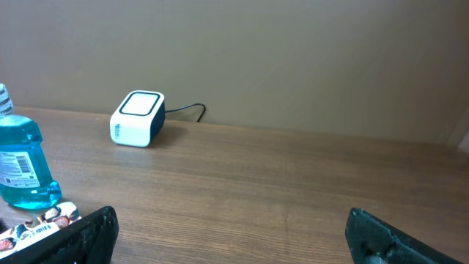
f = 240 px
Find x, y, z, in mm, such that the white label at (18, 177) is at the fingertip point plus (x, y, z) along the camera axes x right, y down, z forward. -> (-279, 25, 213)
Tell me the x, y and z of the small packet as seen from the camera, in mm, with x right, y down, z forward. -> (-239, 119, 269)
